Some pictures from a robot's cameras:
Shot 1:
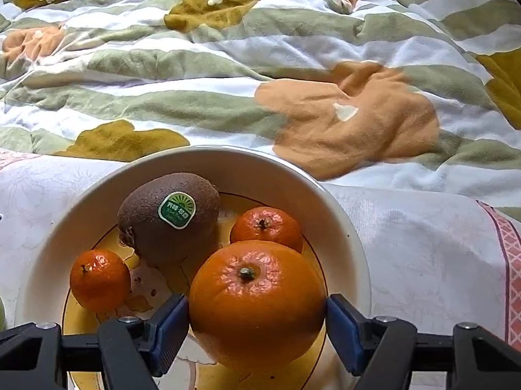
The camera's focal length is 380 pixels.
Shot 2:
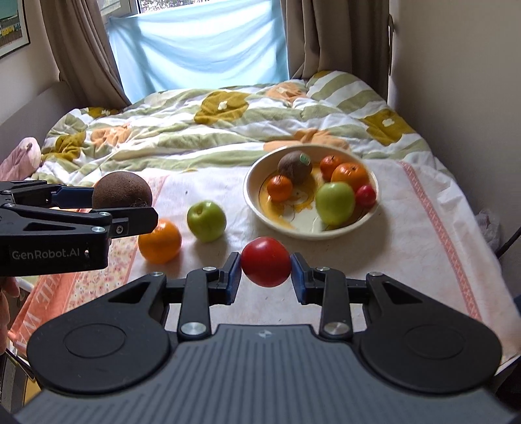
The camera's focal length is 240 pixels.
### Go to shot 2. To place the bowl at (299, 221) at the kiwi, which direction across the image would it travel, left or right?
left

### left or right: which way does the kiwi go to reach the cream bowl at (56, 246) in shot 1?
left

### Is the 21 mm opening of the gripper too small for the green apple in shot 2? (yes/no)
yes

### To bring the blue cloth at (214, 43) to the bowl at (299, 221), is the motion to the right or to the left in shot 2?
right

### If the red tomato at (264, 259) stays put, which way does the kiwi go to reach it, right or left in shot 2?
right

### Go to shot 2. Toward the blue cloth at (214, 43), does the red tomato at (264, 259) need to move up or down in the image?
up

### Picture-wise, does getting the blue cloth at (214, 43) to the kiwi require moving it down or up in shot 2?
down

